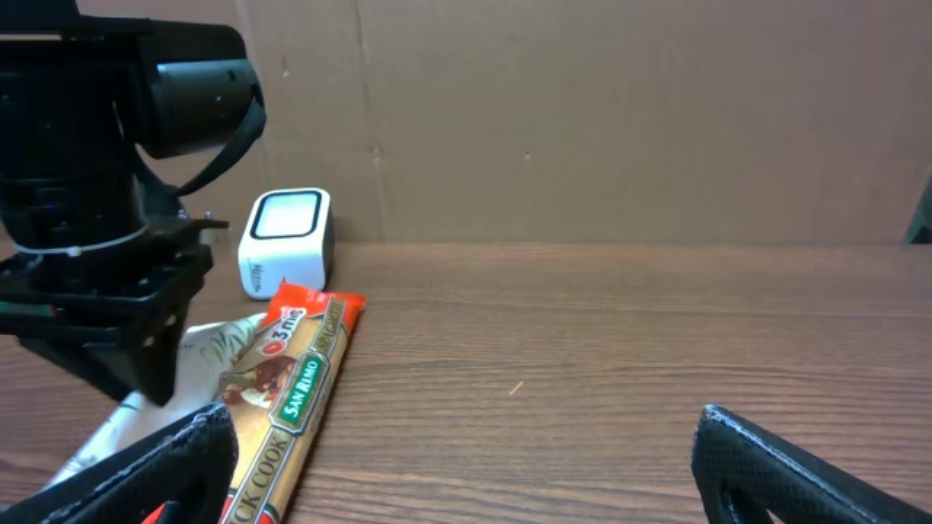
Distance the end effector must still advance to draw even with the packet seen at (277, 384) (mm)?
Approximately 193 mm.
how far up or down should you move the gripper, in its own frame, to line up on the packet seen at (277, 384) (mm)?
147 mm down.
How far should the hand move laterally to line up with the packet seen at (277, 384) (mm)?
131 mm left.
